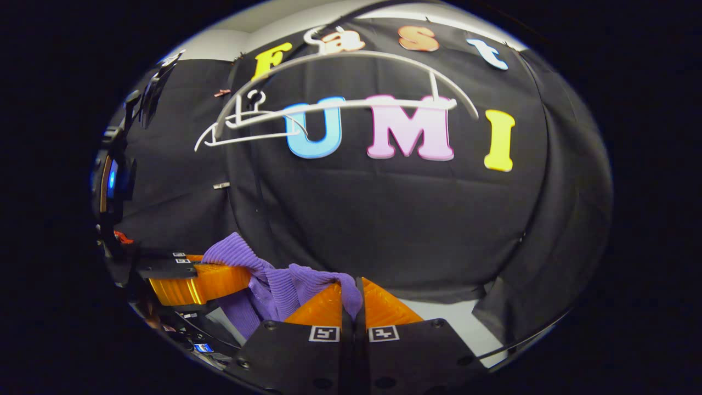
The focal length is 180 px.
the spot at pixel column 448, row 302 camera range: 36.3 inches
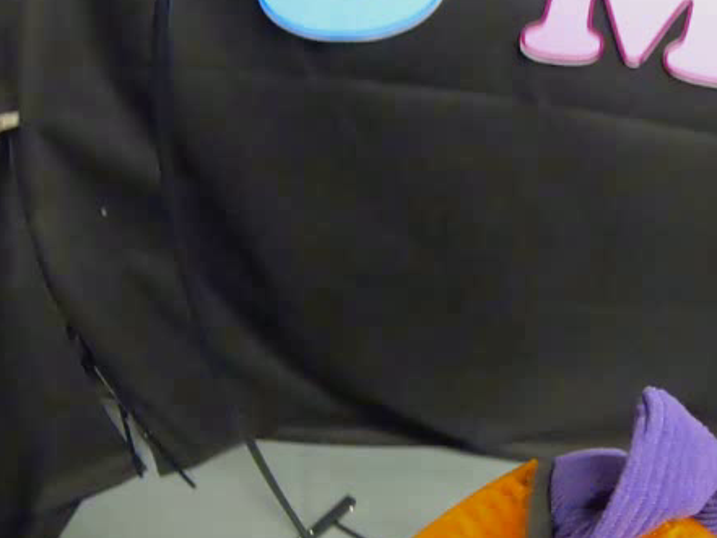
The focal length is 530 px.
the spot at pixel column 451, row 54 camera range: 23.5 inches
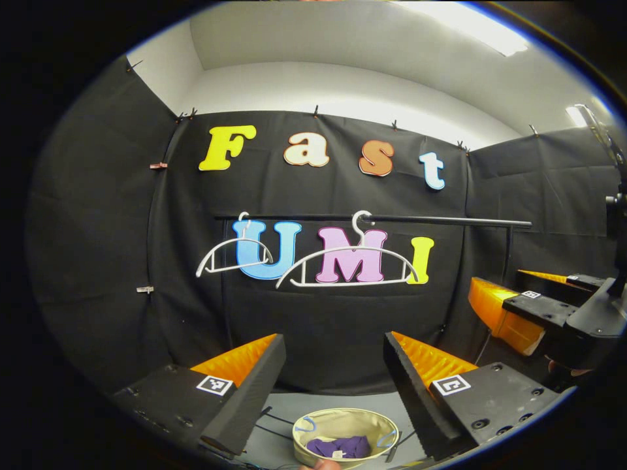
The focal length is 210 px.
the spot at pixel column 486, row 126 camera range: 46.0 inches
